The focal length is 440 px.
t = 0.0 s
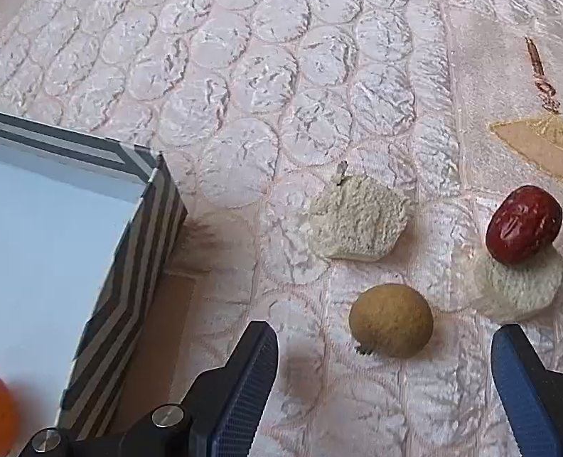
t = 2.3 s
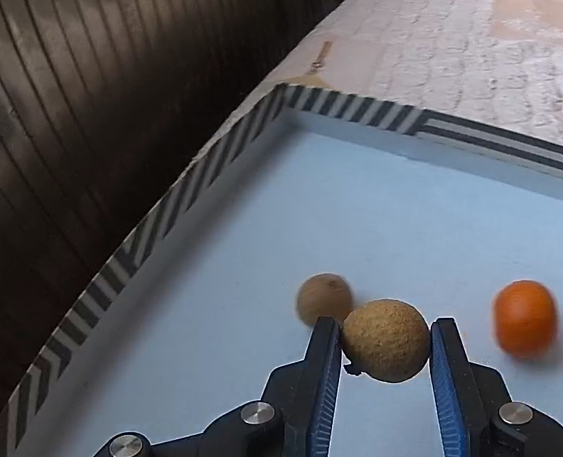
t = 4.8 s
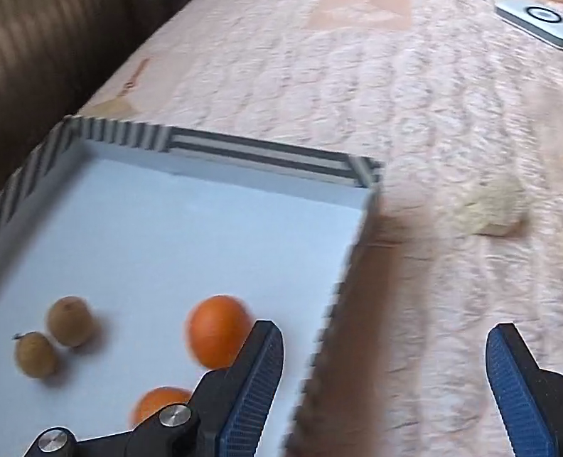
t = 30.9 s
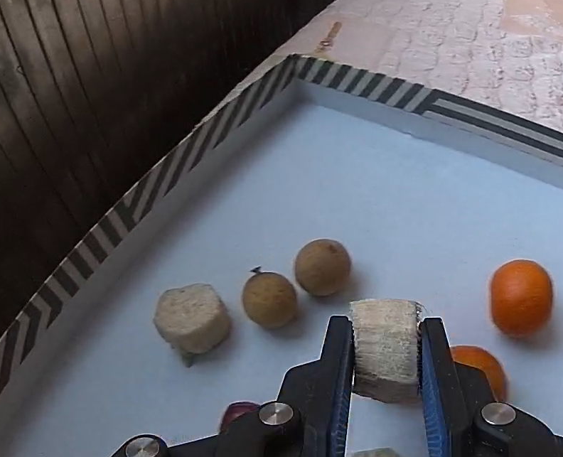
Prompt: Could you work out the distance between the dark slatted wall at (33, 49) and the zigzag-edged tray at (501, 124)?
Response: about 12.5 inches

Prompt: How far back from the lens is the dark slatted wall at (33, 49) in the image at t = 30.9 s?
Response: about 10.4 inches

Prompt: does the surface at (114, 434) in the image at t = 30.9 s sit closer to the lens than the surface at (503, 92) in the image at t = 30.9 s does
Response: yes

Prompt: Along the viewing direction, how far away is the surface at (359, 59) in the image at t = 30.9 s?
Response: about 12.8 inches

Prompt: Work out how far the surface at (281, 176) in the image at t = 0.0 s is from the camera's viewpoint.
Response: about 6.5 inches

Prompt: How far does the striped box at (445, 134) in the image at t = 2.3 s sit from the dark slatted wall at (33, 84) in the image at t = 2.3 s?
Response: about 11.4 inches

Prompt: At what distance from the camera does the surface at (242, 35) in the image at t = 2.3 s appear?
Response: about 20.3 inches

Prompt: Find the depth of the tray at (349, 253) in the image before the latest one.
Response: about 6.8 inches

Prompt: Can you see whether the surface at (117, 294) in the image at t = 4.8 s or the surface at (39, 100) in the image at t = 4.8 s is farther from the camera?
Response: the surface at (39, 100) in the image at t = 4.8 s

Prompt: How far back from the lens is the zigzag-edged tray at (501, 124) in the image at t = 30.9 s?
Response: about 8.2 inches

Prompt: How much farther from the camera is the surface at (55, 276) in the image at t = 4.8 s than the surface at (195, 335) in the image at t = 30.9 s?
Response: 2.5 inches

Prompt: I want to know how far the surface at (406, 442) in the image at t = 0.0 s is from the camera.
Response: about 4.8 inches

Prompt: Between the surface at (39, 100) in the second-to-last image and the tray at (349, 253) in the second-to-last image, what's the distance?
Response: about 17.1 inches

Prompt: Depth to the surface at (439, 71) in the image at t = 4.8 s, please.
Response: about 12.3 inches

